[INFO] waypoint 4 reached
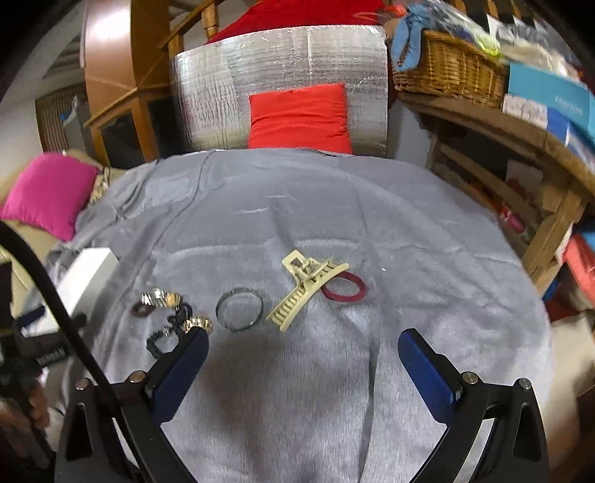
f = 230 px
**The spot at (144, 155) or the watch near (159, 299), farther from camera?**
The spot at (144, 155)

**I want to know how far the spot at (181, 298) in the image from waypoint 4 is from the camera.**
0.290 meters

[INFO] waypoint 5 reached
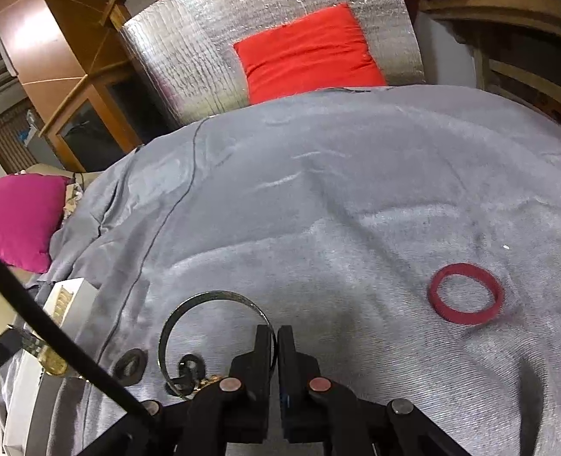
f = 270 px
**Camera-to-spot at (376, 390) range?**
0.127 meters

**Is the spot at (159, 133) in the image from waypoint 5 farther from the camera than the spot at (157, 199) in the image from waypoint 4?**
Yep

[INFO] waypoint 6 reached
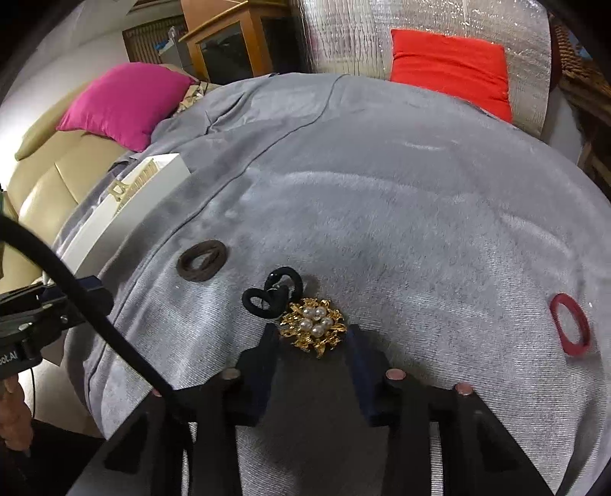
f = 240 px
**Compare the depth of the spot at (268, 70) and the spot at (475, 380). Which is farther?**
The spot at (268, 70)

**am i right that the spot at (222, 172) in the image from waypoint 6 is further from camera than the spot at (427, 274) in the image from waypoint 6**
Yep

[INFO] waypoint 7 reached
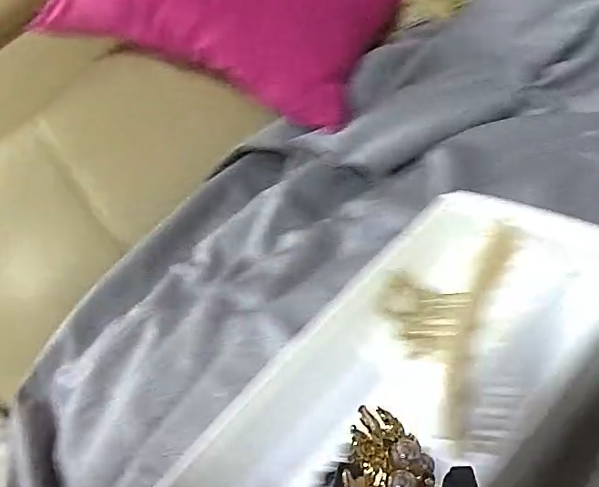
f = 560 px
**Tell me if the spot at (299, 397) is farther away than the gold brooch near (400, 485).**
Yep

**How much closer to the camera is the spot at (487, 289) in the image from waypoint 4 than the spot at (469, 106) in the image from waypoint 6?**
0.136 meters

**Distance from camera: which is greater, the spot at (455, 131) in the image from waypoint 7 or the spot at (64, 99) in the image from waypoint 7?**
The spot at (64, 99) in the image from waypoint 7

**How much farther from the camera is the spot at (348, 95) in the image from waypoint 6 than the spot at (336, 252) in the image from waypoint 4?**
0.079 meters

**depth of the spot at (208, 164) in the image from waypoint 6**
0.270 meters

